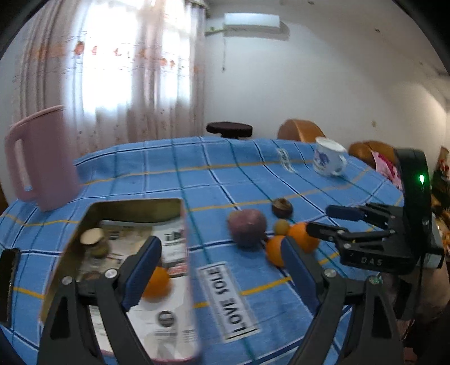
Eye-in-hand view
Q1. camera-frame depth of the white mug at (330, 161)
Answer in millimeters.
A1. The white mug at (330, 161) appears at a camera distance of 426 mm.

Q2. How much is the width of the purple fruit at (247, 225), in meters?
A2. Width-wise, the purple fruit at (247, 225) comes in at 0.047 m.

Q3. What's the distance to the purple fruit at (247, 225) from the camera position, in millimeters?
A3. Along the camera's viewing axis, the purple fruit at (247, 225) is 200 mm out.

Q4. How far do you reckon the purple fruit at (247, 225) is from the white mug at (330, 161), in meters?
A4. Measured in 3D, the distance from the purple fruit at (247, 225) to the white mug at (330, 161) is 0.391 m.

